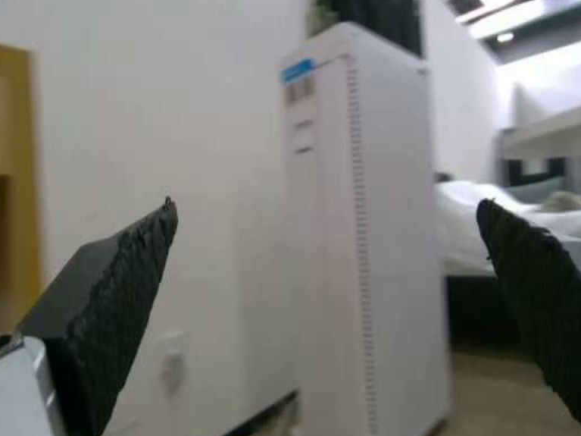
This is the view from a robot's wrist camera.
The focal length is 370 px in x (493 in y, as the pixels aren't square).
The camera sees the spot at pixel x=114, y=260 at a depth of 9.2 cm.
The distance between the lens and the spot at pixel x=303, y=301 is 103.0 cm.
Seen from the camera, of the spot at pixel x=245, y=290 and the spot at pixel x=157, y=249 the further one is the spot at pixel x=245, y=290.
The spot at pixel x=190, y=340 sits 116.6 cm from the camera.
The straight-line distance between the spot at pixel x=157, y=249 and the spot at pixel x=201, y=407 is 119.1 cm.
